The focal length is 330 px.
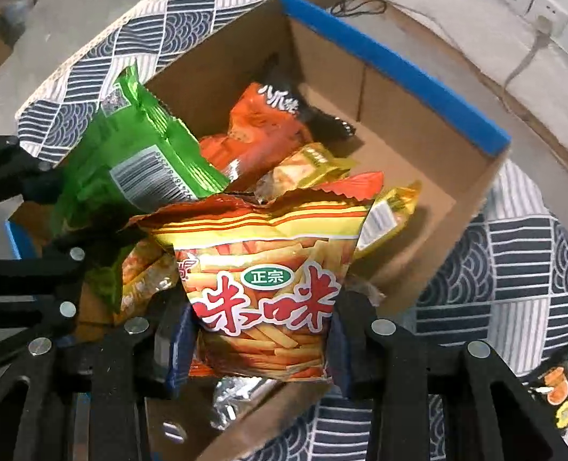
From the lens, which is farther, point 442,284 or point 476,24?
point 476,24

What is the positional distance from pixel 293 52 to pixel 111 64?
0.263 meters

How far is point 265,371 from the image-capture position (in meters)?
0.102

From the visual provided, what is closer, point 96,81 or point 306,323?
point 306,323

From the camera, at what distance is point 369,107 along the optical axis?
271 millimetres

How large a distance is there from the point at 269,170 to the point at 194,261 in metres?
0.160

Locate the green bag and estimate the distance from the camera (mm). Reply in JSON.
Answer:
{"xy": [134, 157], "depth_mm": 123}

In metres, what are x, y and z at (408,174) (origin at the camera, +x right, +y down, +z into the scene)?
(0.115, -0.049, 0.284)

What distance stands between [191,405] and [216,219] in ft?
0.757

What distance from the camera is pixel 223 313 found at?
9.3 cm

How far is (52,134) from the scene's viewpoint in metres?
0.345

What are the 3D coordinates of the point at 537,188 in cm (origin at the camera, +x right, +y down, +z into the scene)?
(24.9, -2.9, 25.0)

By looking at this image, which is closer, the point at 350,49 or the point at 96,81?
the point at 350,49

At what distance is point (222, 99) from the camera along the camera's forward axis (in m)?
0.280

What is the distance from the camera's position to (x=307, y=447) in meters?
0.225

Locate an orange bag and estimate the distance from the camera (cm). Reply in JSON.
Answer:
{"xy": [263, 126], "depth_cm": 23.9}

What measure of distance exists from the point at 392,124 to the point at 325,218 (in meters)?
0.217

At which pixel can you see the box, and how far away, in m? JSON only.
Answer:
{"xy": [391, 72], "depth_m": 0.212}

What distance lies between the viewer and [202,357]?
0.347 ft

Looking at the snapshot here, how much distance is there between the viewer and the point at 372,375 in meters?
0.070
